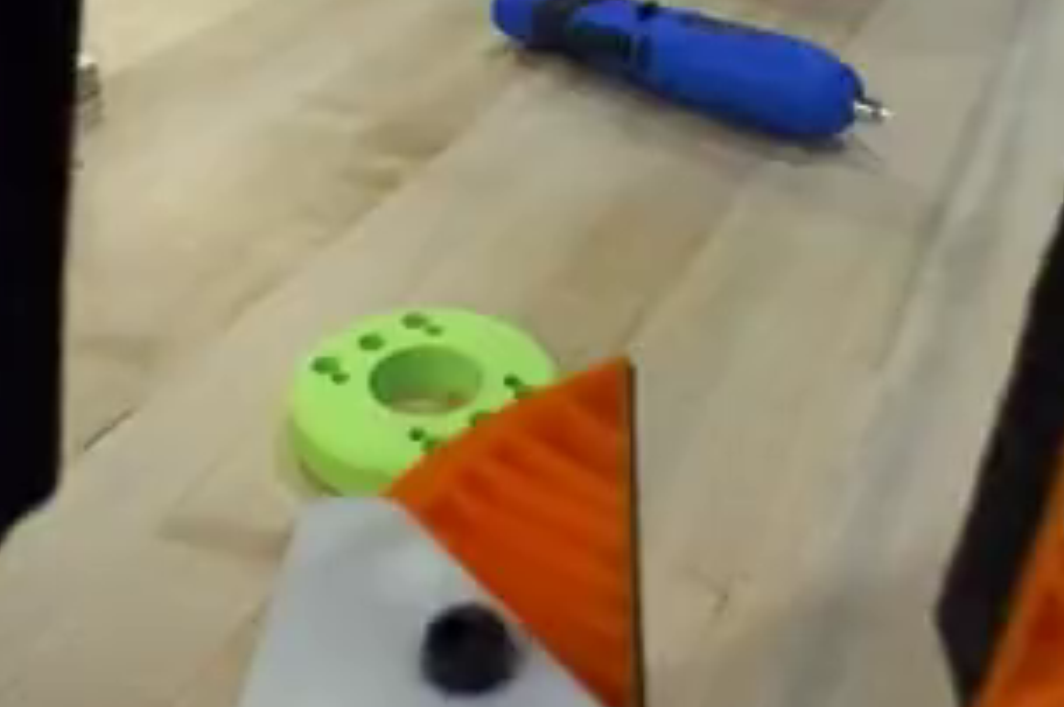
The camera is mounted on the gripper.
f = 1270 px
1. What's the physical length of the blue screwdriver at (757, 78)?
215 millimetres.
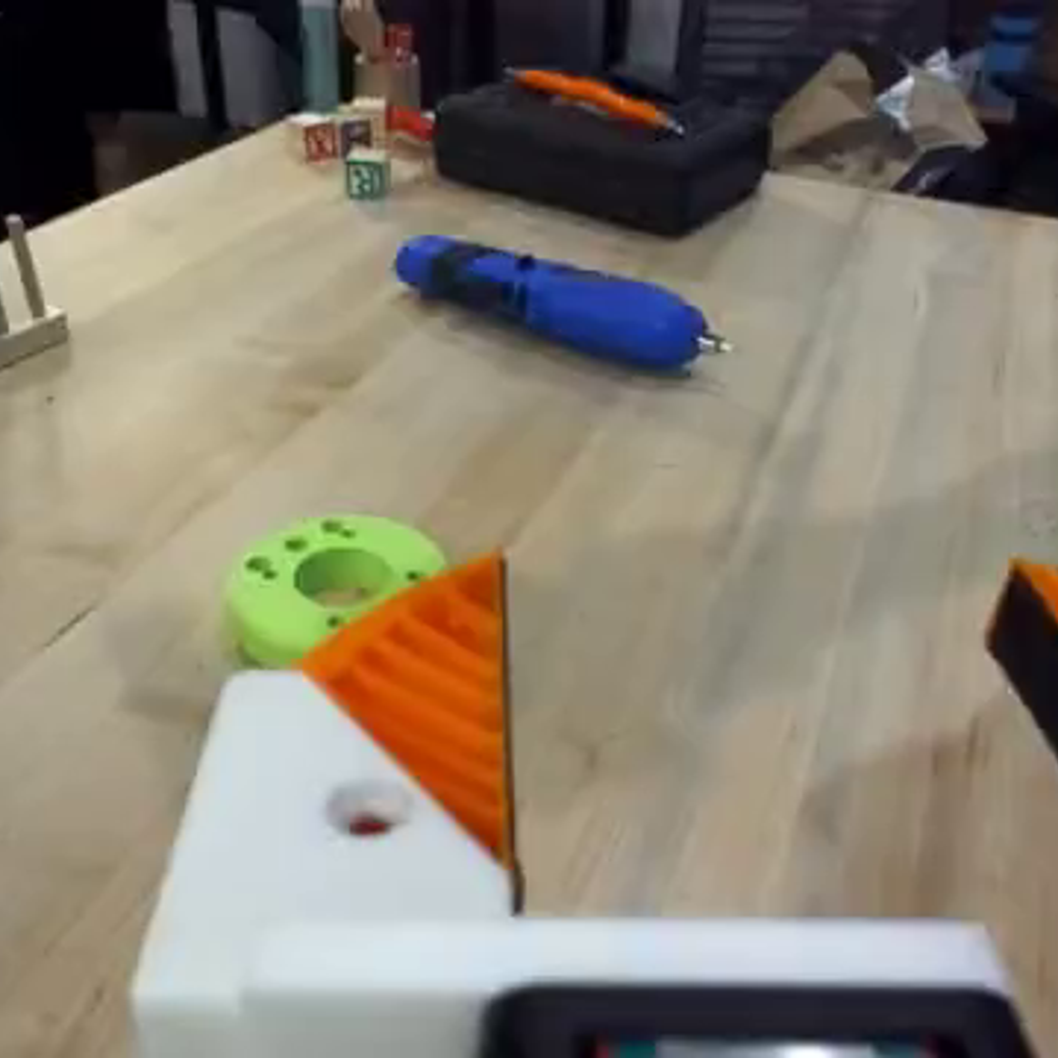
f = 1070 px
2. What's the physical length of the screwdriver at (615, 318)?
214 millimetres.
